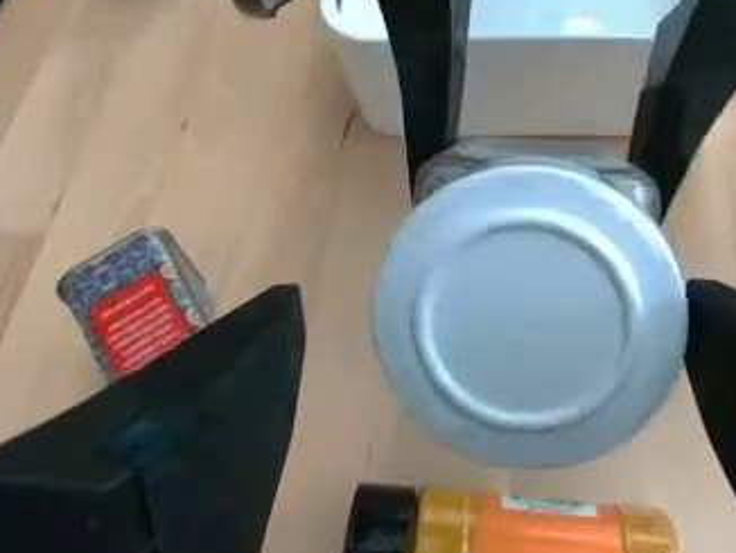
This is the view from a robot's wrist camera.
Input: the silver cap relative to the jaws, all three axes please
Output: 0.5 centimeters to the right, then 0.5 centimeters up, then 0.8 centimeters back.
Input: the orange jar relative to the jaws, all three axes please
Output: 2.4 centimeters to the right, then 13.8 centimeters down, then 8.8 centimeters forward.
